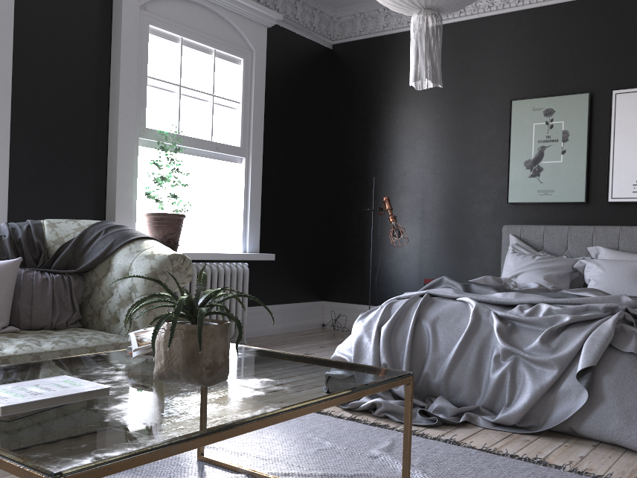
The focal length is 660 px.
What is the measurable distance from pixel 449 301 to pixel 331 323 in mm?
3632

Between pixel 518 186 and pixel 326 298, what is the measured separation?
2739mm

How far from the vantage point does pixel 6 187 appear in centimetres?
479

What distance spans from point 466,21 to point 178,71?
3.20 m

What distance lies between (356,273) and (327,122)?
1.91 meters

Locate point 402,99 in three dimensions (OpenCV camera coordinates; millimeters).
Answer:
(968, -1612, 7655)

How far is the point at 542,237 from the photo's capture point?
6.49 meters

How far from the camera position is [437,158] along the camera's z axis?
7368 millimetres

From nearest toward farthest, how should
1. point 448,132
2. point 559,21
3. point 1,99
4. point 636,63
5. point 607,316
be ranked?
point 607,316
point 1,99
point 636,63
point 559,21
point 448,132

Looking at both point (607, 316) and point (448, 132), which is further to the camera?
point (448, 132)

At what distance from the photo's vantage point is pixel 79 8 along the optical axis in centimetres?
539

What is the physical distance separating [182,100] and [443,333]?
135 inches

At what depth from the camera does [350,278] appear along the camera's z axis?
7999mm

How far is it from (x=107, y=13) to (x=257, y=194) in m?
2.29

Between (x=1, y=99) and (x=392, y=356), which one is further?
(x=1, y=99)

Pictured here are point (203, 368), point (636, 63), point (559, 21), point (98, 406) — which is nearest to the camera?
point (98, 406)

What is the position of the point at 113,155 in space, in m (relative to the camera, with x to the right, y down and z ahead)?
(-1.73, -0.70, 5.59)

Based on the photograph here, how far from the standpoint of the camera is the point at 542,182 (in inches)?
261

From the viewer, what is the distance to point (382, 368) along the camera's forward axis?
8.11 ft

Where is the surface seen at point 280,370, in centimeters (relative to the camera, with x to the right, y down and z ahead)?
(-13, 47, 236)

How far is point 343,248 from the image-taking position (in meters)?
8.08

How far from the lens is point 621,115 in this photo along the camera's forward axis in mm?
6207

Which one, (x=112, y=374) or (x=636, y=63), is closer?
(x=112, y=374)
